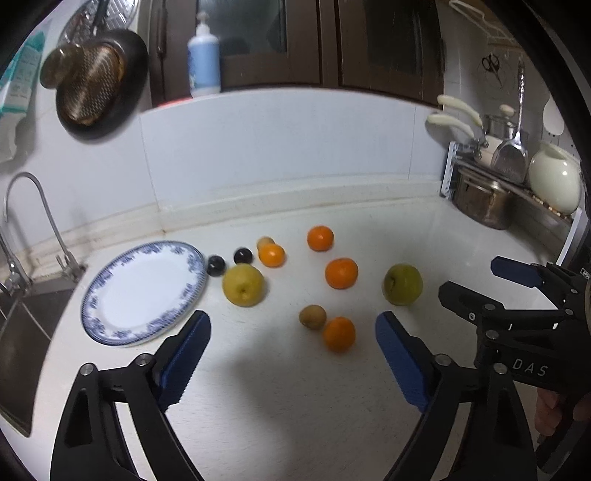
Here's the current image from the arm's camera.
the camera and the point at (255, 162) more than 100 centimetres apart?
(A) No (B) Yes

A

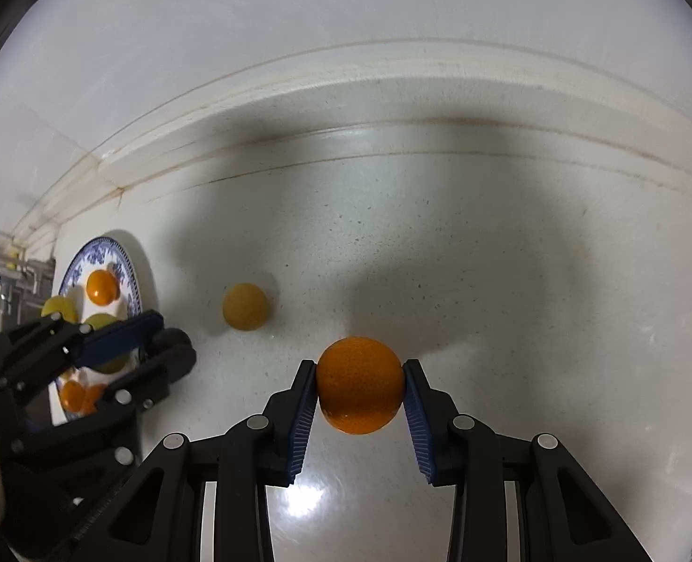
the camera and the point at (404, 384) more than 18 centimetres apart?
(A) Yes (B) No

B

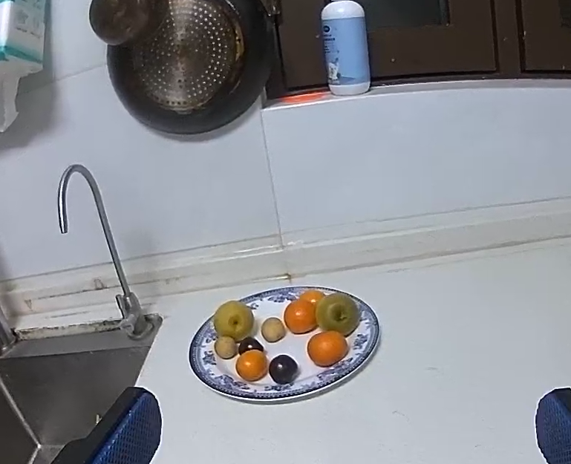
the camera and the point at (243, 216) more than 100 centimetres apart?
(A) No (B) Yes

A

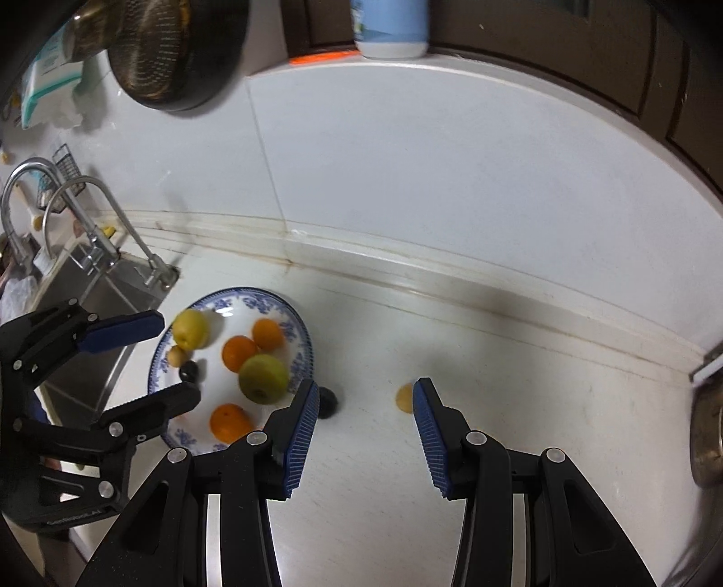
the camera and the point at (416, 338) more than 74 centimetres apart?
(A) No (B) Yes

A

